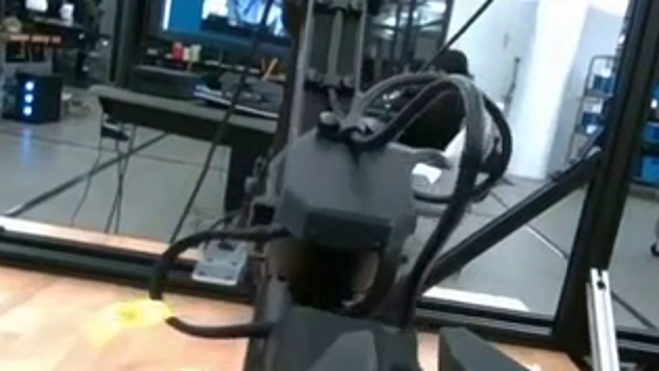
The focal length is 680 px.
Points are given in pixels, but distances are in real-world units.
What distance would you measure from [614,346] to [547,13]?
15.546 ft

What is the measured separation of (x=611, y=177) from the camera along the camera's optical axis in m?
0.743

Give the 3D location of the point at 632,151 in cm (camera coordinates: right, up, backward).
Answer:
(33.3, 3.6, -74.0)

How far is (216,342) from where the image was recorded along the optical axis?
25.57 inches

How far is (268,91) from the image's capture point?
5.077 feet

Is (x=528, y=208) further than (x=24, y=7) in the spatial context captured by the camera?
No

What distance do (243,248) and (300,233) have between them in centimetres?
57.4

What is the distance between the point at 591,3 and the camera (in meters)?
4.927

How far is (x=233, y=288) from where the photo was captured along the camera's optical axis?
0.761 metres

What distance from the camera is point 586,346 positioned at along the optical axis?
2.490ft

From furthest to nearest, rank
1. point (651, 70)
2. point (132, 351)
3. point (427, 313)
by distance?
point (427, 313), point (651, 70), point (132, 351)

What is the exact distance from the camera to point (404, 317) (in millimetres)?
312

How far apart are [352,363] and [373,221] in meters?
0.203

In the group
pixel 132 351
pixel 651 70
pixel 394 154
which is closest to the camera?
pixel 394 154

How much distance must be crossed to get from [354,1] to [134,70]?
3.517ft

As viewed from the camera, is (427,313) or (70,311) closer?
(70,311)

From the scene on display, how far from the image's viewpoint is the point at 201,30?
1.405 meters

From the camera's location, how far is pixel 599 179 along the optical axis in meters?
0.750

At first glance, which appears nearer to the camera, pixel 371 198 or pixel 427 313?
pixel 371 198

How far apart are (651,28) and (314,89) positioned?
1.493 ft

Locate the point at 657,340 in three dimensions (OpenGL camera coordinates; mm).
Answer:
(407, -192, -819)

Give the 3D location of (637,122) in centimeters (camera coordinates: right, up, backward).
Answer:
(33.4, 6.7, -73.5)

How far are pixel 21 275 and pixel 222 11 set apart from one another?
0.858 metres
